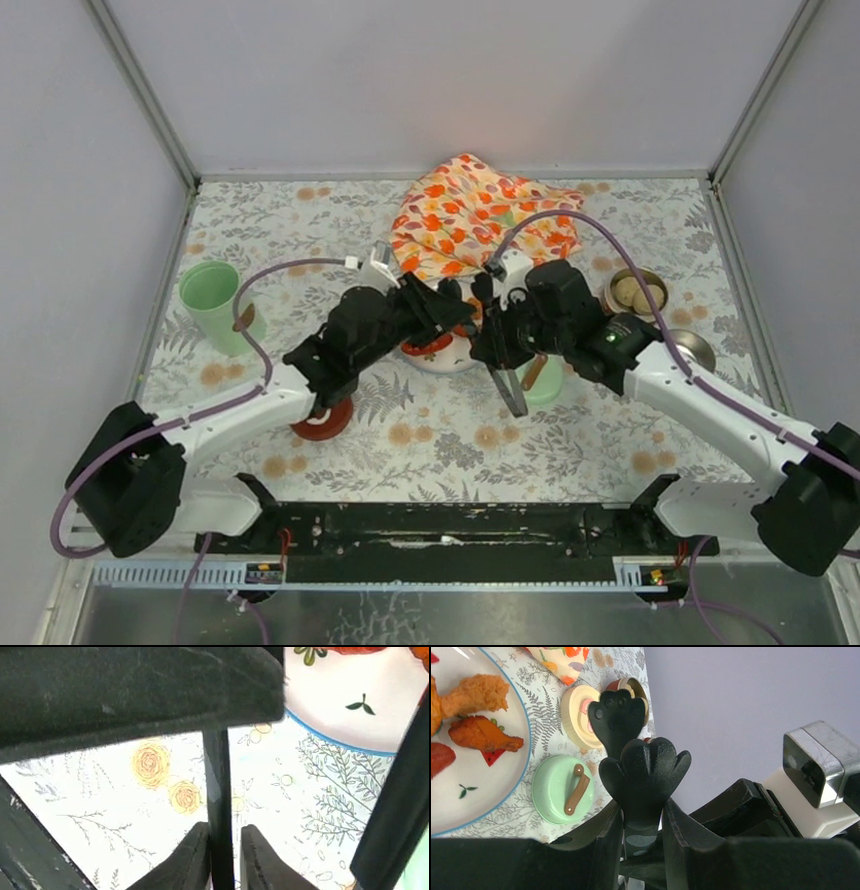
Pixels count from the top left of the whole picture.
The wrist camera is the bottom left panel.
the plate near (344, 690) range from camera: 29.2cm
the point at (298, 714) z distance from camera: 29.2cm
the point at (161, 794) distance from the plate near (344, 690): 15.9cm
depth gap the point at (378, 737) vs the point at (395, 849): 14.8cm
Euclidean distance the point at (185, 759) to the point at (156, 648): 26.1cm
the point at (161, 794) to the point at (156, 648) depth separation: 26.8cm
